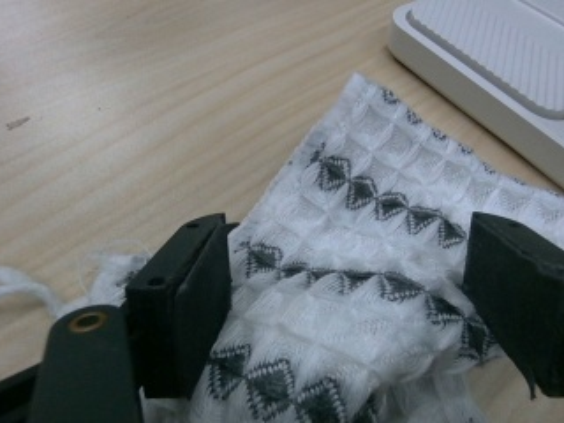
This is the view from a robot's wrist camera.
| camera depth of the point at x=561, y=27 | 18.2 cm. |
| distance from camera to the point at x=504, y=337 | 7.7 cm. |
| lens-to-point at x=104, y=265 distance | 13.2 cm. |
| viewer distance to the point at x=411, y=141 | 11.7 cm. |
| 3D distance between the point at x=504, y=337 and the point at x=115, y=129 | 15.9 cm. |
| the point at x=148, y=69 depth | 18.8 cm. |
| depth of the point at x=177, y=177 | 15.2 cm. |
